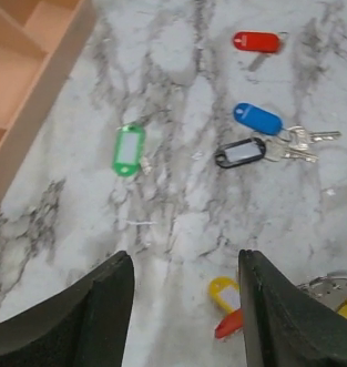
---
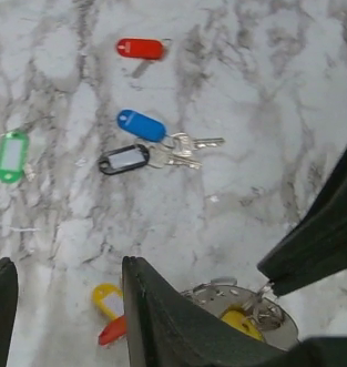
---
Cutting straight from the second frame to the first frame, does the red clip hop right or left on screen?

right

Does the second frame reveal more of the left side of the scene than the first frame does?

no

